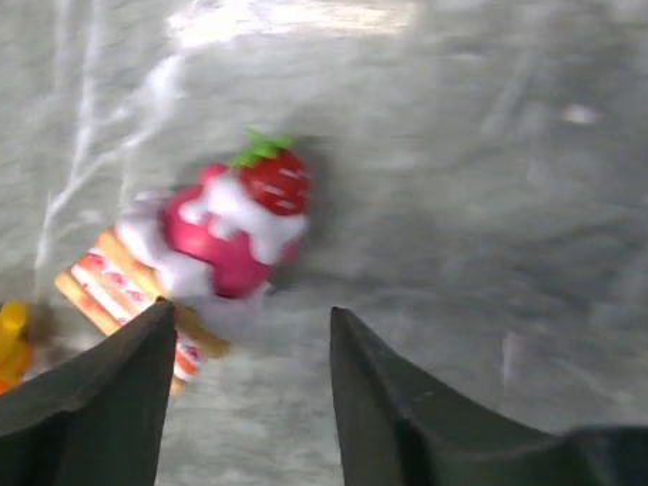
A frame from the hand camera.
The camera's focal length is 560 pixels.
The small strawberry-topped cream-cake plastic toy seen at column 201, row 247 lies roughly 24 mm from the fingertips.
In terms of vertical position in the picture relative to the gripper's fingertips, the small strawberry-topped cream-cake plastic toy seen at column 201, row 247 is further up.
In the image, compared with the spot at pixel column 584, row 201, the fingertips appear lower.
